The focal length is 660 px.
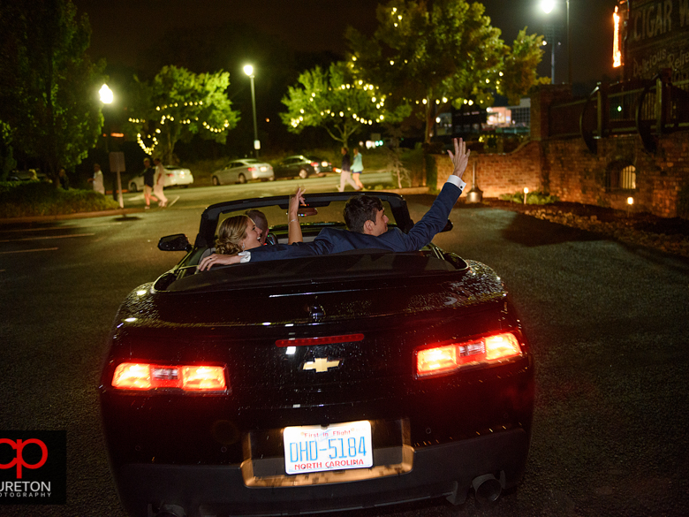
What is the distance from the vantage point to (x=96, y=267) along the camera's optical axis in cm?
1103

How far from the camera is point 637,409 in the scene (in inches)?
163

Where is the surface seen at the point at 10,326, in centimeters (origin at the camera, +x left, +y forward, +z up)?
(363, 721, -74)

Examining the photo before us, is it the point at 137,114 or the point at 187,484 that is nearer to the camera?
the point at 187,484

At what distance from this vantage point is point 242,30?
66309mm

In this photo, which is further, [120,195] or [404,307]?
[120,195]

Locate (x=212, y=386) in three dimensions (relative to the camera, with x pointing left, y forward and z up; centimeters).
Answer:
(50, 249, -49)

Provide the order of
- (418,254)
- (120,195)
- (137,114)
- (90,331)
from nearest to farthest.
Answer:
(418,254) < (90,331) < (120,195) < (137,114)

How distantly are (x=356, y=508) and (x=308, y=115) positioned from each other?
55874 mm

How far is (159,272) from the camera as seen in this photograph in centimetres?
1003

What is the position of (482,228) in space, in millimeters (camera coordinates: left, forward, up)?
(-2896, 13657, 629)

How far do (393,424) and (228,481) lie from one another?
0.65 meters

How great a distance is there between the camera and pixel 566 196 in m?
17.7

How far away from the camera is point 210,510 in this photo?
2516 mm

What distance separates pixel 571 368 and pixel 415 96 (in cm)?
2669

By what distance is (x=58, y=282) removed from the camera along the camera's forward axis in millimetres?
9840

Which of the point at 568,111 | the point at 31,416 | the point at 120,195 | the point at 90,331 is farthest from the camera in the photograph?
the point at 120,195

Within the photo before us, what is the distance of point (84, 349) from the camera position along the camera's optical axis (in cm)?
615

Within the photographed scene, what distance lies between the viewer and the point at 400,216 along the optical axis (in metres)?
4.26

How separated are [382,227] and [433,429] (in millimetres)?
1451

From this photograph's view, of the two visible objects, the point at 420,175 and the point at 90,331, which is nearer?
the point at 90,331

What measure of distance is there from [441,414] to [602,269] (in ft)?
23.1

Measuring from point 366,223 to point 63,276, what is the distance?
26.7 feet
